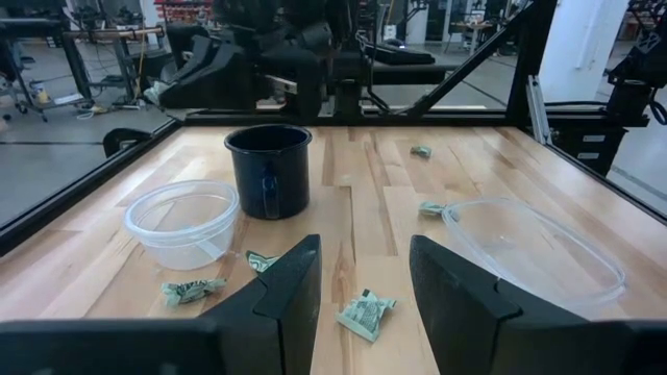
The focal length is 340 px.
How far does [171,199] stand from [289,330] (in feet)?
1.318

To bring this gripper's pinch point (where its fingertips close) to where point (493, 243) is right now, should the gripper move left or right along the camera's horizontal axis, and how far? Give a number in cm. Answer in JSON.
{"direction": "right", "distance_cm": 16.5}

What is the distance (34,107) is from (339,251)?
418.6cm

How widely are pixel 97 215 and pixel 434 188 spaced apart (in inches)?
17.78

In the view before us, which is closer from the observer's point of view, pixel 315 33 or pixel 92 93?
pixel 315 33

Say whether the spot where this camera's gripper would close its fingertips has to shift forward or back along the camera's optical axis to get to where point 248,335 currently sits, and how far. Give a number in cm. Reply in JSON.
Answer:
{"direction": "back", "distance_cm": 6.6}

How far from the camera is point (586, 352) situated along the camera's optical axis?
0.041 meters

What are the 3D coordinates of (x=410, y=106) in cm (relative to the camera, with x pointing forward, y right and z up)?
(74.9, 16.4, 18.6)

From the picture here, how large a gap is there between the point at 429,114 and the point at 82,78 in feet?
12.963

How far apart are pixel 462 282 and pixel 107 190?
543 mm

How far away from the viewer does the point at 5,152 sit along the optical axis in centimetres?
248.0

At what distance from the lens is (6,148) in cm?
255.6

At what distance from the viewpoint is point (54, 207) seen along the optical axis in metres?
0.422

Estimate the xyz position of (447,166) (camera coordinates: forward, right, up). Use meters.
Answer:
(0.553, 0.182, 0.040)

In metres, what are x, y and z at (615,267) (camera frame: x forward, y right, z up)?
(0.327, 0.274, -0.075)

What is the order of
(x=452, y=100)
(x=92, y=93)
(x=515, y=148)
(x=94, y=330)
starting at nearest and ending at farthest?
(x=94, y=330) < (x=515, y=148) < (x=452, y=100) < (x=92, y=93)

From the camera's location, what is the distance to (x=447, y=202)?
0.456 metres

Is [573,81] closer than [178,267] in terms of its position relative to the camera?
No

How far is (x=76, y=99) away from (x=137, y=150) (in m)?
3.720

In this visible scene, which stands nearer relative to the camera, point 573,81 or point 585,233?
point 585,233

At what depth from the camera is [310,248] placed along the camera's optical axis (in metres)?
0.095

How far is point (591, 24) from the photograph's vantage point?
2404 mm

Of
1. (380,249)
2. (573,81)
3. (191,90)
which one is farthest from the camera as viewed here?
(573,81)

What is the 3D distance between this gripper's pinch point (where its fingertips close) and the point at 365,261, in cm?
24.9

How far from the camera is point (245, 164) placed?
15.42 inches

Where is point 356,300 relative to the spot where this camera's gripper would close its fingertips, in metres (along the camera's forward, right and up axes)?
(0.185, 0.008, -0.077)

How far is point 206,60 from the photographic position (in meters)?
0.281
